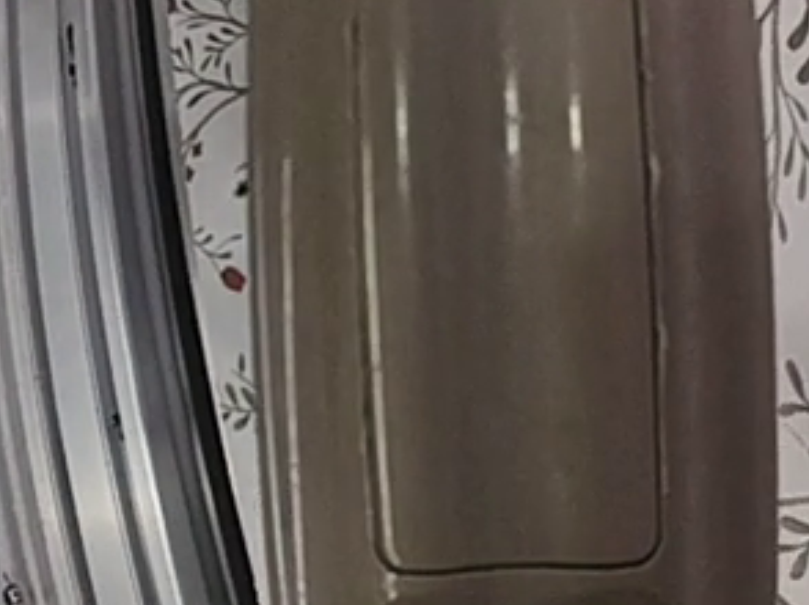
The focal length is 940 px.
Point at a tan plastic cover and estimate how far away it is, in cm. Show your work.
Location: (507, 111)
Endpoints: (261, 334), (772, 313)
Apparent span = √((772 - 261)² + (334 - 313)²) = 511 px
Actual span ≈ 4.6 cm
Depth = focal length × actual span / apparent span = 940 × 4.6 / 511 = 8.5 cm
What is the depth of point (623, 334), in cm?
7.7
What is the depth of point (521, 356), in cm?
7.6
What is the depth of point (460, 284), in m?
0.077
